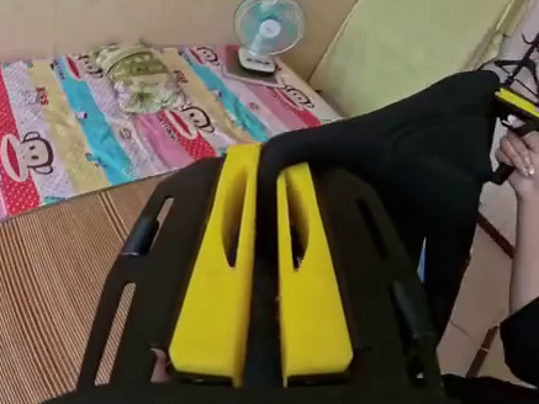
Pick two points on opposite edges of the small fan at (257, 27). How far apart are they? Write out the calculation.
Actual span ≈ 32.7 cm
Edge pixels: (236, 11), (287, 49)
Span in the image = sqrt((287 - 236)^2 + (49 - 11)^2) = 64 px
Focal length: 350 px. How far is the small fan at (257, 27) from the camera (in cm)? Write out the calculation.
Distance = focal length * actual span / span in the image = 350 * 32.7 / 64 = 178.8 cm
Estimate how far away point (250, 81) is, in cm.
178.8
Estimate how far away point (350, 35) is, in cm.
248.2
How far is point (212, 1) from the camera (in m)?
1.698
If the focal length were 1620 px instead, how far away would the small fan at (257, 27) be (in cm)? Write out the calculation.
Distance = focal length * actual span / span in the image = 1620 * 32.7 / 64 = 827.7 cm
